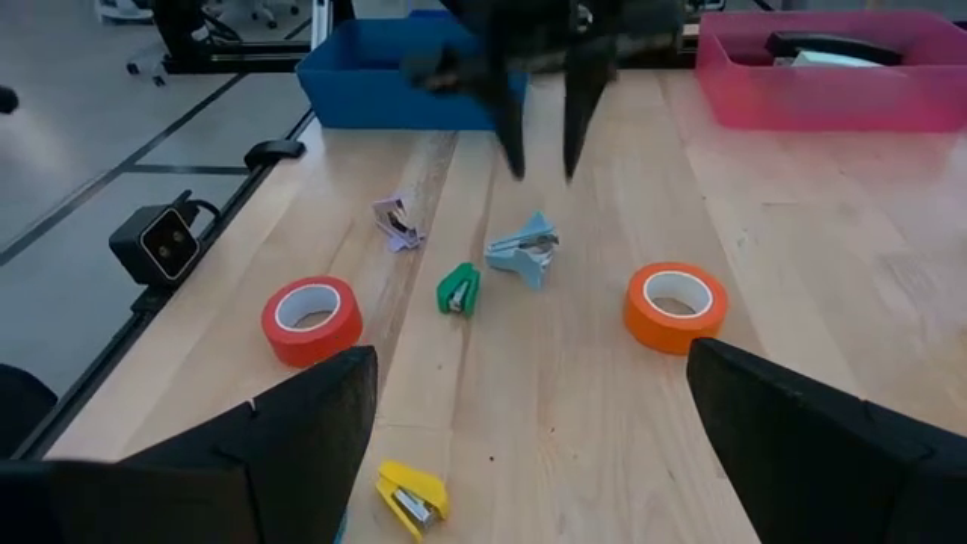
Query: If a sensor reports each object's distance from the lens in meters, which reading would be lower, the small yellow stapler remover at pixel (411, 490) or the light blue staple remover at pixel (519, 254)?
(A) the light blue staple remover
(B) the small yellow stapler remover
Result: (B)
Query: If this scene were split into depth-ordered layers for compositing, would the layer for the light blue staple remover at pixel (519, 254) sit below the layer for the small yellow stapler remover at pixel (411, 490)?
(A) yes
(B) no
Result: (A)
